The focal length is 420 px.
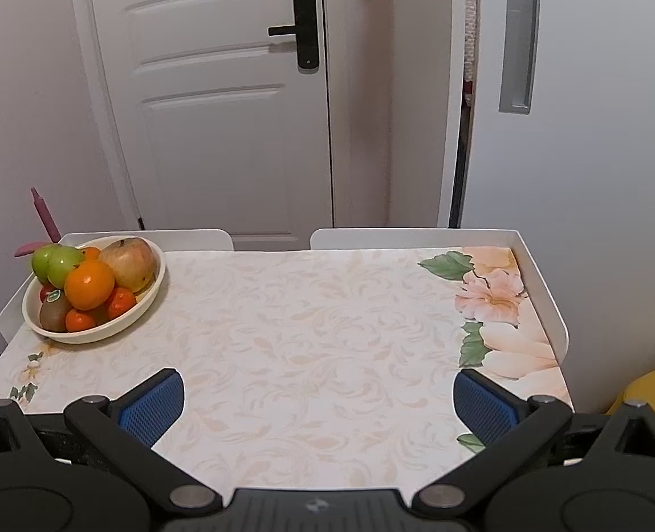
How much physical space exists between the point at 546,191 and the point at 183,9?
1.17m

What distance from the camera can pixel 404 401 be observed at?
1.218ft

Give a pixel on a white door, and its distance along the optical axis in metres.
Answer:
(219,93), 1.276 metres

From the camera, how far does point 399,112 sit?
101.1 cm

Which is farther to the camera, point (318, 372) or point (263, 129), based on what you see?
point (263, 129)

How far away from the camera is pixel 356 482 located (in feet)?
1.01

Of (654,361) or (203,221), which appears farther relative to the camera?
(203,221)

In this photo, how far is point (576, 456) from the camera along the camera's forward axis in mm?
77

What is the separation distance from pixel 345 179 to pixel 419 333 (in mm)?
1075

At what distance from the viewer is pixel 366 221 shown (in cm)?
155.3

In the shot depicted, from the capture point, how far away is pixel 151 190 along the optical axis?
149.9 centimetres

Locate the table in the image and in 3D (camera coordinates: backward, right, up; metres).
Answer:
[310, 333], at (-0.447, -0.018, -0.071)

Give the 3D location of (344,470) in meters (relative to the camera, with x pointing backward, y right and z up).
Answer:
(-0.317, 0.015, -0.166)

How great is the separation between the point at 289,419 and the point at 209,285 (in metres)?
0.22

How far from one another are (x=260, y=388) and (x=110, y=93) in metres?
1.33

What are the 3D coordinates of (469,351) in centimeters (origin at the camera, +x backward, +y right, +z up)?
(-41.5, 14.7, -8.7)

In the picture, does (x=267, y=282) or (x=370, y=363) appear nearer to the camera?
(x=370, y=363)

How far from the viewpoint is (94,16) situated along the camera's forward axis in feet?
3.57

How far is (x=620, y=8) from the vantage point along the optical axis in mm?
387

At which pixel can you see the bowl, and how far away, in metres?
(82, 336), 0.401 metres
